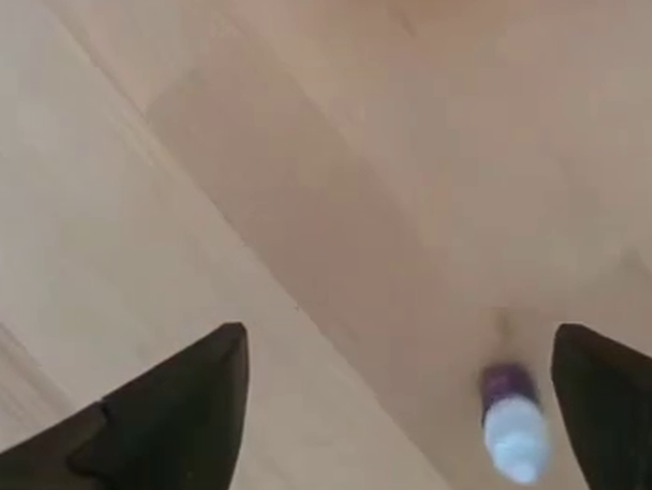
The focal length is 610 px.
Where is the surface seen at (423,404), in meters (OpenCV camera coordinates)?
(0.034, 0.055, 0.206)

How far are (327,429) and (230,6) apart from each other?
146 millimetres

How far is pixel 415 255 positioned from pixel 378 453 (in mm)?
74

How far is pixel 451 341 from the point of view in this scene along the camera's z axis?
19.9 centimetres

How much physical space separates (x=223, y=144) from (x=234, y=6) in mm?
43

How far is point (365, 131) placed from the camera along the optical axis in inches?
7.53

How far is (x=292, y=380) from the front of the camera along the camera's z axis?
21.4 cm

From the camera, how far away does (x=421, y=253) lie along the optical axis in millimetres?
195

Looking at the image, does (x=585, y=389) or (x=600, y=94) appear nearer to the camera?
(x=585, y=389)

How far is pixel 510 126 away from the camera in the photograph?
182mm

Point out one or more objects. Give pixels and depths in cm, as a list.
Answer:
- white cap (512, 427): 16.5 cm

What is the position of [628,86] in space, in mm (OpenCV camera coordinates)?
(89, -46, 173)

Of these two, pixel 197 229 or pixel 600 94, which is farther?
pixel 197 229

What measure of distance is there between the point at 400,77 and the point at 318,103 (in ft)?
0.09

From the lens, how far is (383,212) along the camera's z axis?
19.5cm

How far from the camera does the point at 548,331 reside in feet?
0.63

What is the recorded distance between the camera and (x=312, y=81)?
0.19 meters

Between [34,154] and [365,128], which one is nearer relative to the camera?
[365,128]
